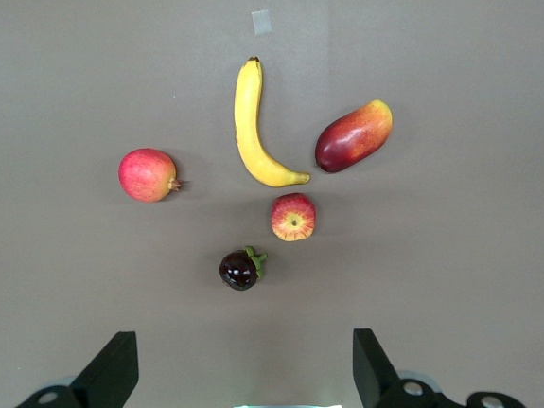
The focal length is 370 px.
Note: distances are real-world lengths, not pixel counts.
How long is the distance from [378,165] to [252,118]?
0.199 meters

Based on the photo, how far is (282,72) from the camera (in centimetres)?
51.5

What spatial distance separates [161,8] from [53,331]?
0.565 meters

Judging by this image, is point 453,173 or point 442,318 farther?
point 442,318

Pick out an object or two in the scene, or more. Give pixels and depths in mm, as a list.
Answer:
- banana (249, 125): 503 mm
- apple (291, 217): 508 mm
- fruits (238, 271): 541 mm

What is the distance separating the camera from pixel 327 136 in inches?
19.46

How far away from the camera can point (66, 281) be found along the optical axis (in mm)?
615

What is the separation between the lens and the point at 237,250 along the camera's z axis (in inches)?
23.09

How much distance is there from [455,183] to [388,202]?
10.2cm

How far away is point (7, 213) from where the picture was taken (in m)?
0.587

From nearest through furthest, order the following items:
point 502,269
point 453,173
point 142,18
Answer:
point 142,18, point 453,173, point 502,269

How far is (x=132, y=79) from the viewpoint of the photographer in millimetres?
526

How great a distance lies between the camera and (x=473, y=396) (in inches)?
4.03

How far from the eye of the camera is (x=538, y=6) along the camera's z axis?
1.573 feet

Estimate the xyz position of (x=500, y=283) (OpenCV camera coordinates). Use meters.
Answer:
(0.365, 0.127, 0.582)

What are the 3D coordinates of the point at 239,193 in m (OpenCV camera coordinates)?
(-0.049, -0.016, 0.564)

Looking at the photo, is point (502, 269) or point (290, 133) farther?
point (502, 269)

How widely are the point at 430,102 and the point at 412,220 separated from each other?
17.5 cm
